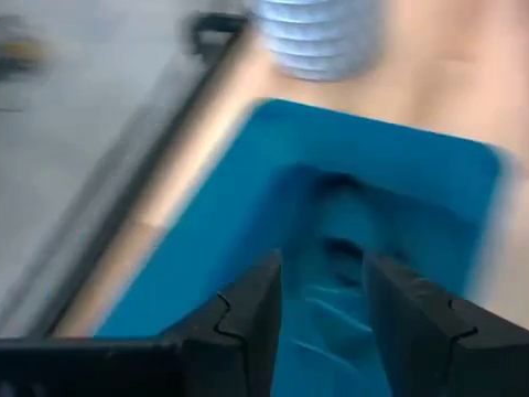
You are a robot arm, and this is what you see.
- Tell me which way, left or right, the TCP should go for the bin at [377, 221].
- Right, I think.
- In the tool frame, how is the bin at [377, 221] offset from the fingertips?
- It's 0.056 meters to the right, 0.052 meters down and 0.157 meters forward.
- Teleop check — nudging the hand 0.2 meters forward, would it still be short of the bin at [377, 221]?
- No.
